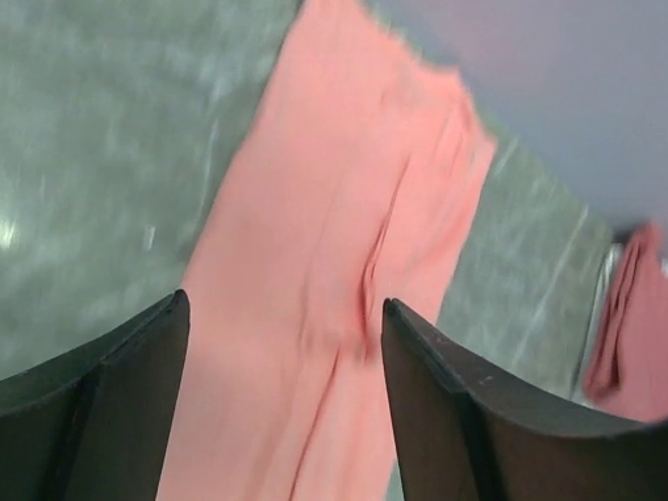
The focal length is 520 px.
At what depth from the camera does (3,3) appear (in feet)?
0.921

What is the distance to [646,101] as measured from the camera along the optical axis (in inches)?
17.82

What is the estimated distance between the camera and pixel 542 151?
56.9 centimetres

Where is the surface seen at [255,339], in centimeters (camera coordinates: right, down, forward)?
(-5.7, 6.5, 37.1)

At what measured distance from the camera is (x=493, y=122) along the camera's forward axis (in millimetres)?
534

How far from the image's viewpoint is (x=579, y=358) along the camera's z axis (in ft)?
2.027

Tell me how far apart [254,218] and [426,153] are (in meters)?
0.174

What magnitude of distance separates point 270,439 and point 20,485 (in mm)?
334

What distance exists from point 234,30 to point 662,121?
378 mm

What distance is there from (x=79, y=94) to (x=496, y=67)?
1.172 ft

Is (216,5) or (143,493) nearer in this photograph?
(143,493)

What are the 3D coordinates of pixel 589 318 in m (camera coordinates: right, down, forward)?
(0.306, 0.082, 0.632)

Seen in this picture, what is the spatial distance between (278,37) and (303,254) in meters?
0.166

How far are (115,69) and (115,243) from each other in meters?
0.111

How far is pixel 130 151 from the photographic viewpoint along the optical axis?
1.055ft

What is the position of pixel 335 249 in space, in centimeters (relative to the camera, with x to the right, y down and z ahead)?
(0.1, -0.1, 40.6)

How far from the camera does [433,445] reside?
0.093 m

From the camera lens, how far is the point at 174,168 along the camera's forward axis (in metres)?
0.338

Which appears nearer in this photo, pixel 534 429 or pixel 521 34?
pixel 534 429

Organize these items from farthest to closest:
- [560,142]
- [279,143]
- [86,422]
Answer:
[560,142], [279,143], [86,422]

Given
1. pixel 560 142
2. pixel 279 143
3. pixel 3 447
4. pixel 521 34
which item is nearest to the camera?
pixel 3 447

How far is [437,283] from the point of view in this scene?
471 mm
